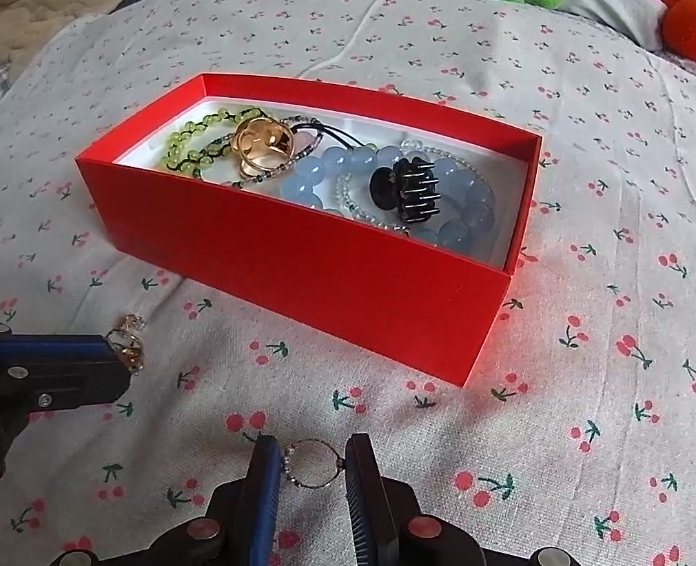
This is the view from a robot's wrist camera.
How far away does the glossy black plastic hair clip @ column 406, row 189 sit from the point where this was shot?
A. 12 inches
B. 6 inches
C. 55 inches
D. 26 inches
Answer:
B
please estimate depth for the red box @ column 313, row 255
A. 3 inches
B. 8 inches
C. 5 inches
Answer:
C
Is the surface at column 370, row 289 less than 3 inches away from where the picture was taken?
A. Yes
B. No
Answer:
B
In this image, which is closer: the surface at column 251, row 438 or the surface at column 542, row 37?
A. the surface at column 251, row 438
B. the surface at column 542, row 37
Answer:
A
distance from camera to the surface at column 344, row 536?
A. 4 inches
B. 2 inches
C. 8 inches
D. 17 inches
Answer:
A
what depth is the surface at column 109, row 361 at
A. 11 inches
B. 5 inches
Answer:
B
